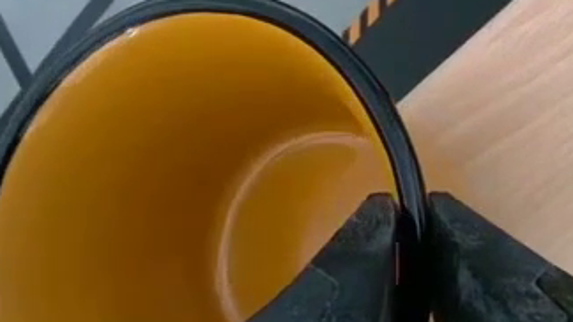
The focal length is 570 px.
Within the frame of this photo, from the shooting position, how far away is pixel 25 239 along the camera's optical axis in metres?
0.149

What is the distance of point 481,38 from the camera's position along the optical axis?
19.3 centimetres

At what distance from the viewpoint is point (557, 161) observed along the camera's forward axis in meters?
0.180

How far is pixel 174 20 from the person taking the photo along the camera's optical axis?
133mm

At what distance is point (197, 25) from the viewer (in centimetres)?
13.2

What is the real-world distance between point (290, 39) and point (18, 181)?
77 millimetres

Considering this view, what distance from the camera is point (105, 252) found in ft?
0.531

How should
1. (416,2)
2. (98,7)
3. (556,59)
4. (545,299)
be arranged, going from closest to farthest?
(545,299) < (556,59) < (416,2) < (98,7)

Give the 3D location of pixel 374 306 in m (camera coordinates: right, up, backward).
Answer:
(0.010, -0.017, -0.065)

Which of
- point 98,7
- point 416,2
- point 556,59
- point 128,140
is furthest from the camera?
point 98,7

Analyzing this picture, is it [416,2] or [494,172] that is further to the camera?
[416,2]

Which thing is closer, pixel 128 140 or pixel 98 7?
pixel 128 140

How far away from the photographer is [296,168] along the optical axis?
0.556 ft

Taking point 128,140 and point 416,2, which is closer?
point 128,140

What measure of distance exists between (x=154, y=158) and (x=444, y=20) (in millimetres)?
1092

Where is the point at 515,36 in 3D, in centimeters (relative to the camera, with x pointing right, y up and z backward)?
(7.8, 4.3, -18.6)

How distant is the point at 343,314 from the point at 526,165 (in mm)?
143

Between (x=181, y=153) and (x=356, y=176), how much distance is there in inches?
1.94

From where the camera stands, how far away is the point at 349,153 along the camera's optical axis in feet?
0.530

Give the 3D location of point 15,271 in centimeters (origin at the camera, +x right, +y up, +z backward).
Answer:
(-6.4, -2.6, -14.7)

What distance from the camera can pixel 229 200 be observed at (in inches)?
6.97

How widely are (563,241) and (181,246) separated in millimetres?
121
